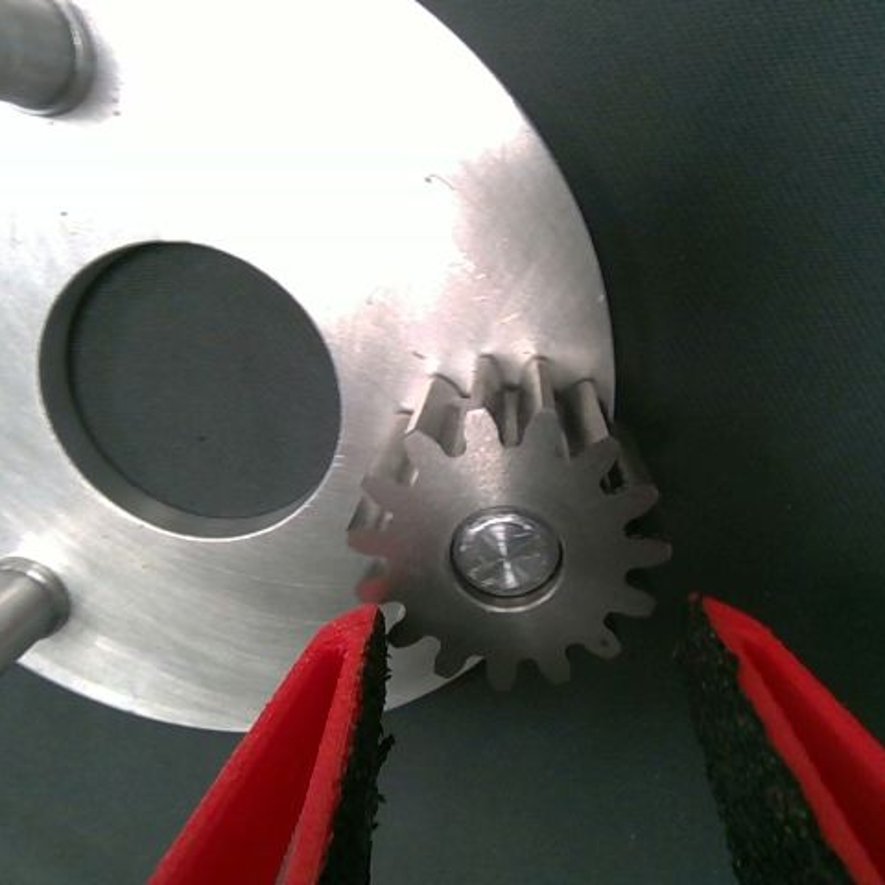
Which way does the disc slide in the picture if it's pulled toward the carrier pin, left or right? right
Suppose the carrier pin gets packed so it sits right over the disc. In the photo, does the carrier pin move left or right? left
